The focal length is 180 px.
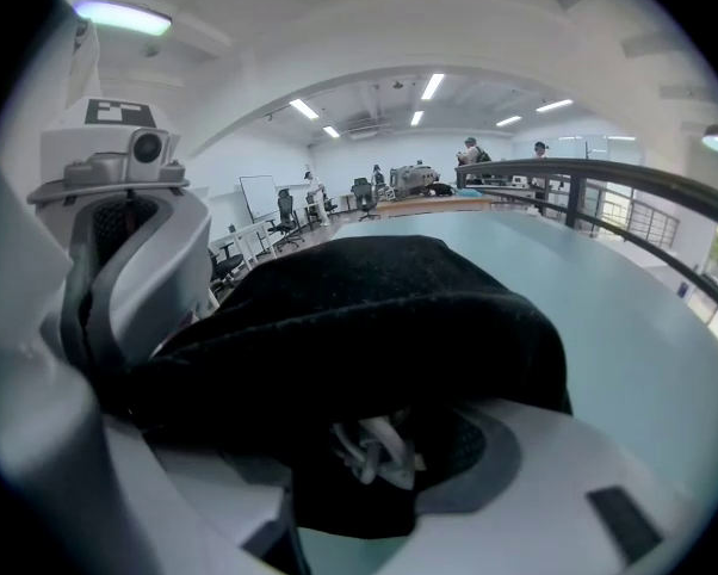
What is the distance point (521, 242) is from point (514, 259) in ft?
0.379

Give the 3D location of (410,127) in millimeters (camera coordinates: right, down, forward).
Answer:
(1563, -5096, 4497)

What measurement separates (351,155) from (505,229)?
6.387m

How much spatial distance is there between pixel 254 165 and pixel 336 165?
116.29 inches

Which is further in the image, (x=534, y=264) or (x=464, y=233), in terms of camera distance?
(x=464, y=233)

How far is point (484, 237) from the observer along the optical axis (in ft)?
1.240

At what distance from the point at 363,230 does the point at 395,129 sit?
6396 mm

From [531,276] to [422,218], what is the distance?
472mm

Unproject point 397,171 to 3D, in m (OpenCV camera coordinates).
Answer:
(0.337, -1.049, 1.444)

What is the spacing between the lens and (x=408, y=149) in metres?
4.924

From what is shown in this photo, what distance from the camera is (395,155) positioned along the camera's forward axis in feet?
16.656

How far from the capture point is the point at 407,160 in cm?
511.6

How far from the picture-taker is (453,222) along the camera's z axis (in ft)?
1.740

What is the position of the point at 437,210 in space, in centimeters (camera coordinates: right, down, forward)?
(52.8, -53.1, 111.9)

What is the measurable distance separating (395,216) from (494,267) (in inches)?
41.06

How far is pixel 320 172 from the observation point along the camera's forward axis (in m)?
5.495

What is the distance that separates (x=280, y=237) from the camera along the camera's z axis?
167.74 inches

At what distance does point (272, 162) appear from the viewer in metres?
3.785

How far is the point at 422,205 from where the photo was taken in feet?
3.669
